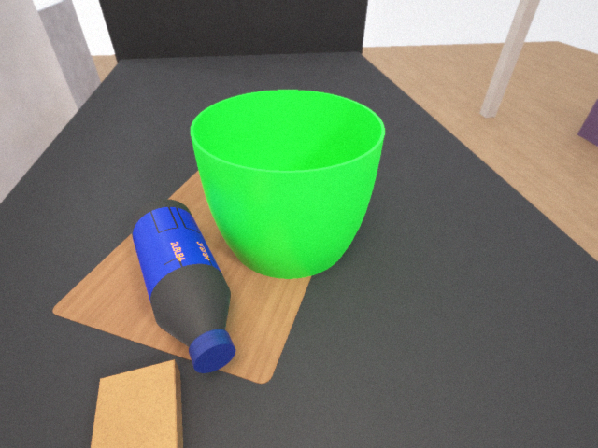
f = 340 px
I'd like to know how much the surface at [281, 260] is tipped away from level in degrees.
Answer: Approximately 77°.
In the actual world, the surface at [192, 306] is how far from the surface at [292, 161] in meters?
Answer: Approximately 0.222 meters.
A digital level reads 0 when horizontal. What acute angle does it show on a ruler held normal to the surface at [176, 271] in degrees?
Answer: Approximately 81°.
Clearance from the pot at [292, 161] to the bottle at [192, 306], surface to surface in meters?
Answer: Approximately 0.016 meters.
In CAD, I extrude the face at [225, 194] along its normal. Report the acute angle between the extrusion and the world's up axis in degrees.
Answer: Approximately 89°.
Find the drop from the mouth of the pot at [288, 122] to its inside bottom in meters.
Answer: Approximately 0.124 meters.
